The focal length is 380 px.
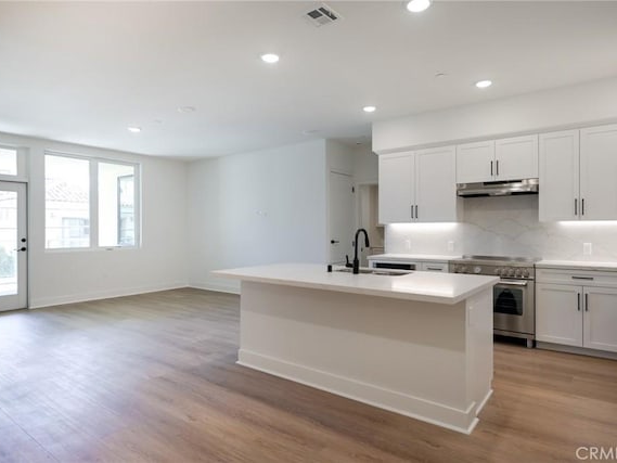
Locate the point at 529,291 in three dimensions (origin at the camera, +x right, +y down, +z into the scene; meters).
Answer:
(2.34, 0.63, 4.00)

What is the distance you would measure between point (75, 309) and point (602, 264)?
7184 millimetres

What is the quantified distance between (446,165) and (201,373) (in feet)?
11.9

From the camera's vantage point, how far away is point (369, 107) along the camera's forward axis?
15.0 feet

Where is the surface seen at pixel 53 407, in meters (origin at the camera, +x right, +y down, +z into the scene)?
(-1.85, 1.27, 2.79)

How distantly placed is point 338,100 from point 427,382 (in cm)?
312

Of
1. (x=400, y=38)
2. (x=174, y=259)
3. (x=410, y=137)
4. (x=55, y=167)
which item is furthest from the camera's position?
(x=174, y=259)

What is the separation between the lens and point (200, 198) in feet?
27.2

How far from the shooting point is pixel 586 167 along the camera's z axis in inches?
152

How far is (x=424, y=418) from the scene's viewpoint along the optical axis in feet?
8.26

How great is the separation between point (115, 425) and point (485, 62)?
158 inches

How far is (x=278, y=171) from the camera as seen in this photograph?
689 cm

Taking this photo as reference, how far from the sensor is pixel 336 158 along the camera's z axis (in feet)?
21.3

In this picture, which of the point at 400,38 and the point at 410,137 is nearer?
the point at 400,38

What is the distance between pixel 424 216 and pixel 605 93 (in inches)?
86.0

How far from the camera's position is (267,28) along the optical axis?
2817mm

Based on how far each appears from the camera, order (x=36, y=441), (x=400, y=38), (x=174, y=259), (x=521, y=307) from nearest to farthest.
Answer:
(x=36, y=441)
(x=400, y=38)
(x=521, y=307)
(x=174, y=259)

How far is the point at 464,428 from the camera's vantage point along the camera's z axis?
7.76ft

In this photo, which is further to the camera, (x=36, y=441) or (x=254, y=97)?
(x=254, y=97)

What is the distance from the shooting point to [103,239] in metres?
7.33

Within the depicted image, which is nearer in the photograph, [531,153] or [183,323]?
[531,153]

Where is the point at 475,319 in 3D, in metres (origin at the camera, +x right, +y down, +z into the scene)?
(1.12, 0.59, 2.54)

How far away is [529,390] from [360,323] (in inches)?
57.0
